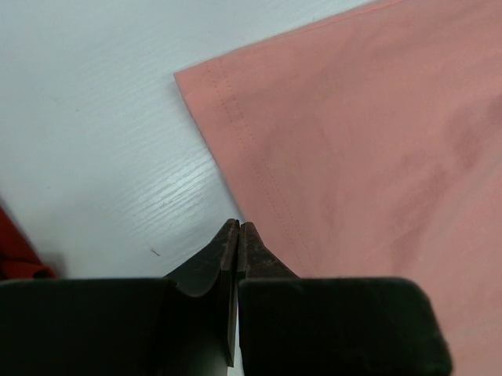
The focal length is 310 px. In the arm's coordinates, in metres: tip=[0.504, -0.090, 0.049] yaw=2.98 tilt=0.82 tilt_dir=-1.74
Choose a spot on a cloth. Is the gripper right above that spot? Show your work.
Cloth: at (351, 127)
Where the gripper would land: (242, 216)
Error right in the picture ≈ 0.063 m
Error up in the picture ≈ 0.051 m
Picture right, in the arm's axes = (cos(yaw), sin(yaw)) = (cos(2.98), sin(2.98)) = (-0.987, 0.161)
Picture up, in the arm's axes = (-sin(yaw), cos(yaw)) = (-0.161, -0.987)
Move = error right × picture right + error up × picture up = 0.063 × (-0.987, 0.161) + 0.051 × (-0.161, -0.987) = (-0.070, -0.040) m
Goal = tip + move = (0.504, -0.090) + (-0.070, -0.040) = (0.434, -0.130) m
Length of the move = √((-0.070)² + (-0.040)²) = 0.081 m
Lined up (within 0.02 m)? 0.081 ≥ 0.02, so no
